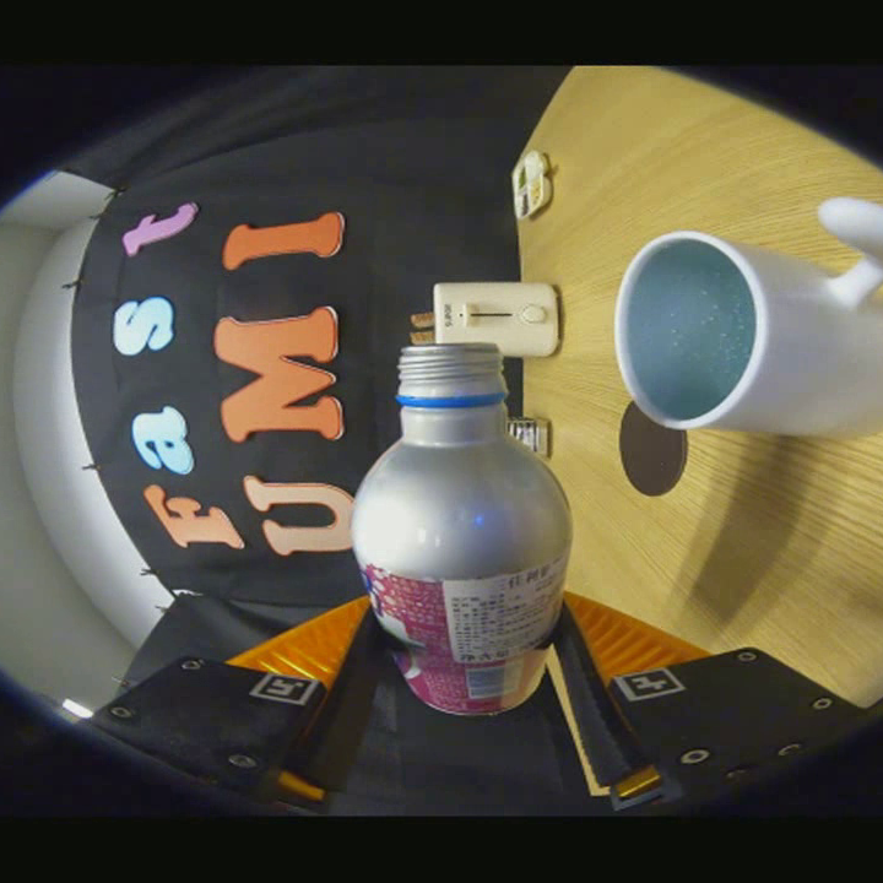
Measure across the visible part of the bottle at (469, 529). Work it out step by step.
Actual span ≈ 6.2 cm
Edge pixels: (351, 529), (572, 529)
Span in pixels = 572 − 351 = 221 px
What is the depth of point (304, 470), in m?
1.002
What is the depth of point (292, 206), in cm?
65.9
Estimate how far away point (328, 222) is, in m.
0.691
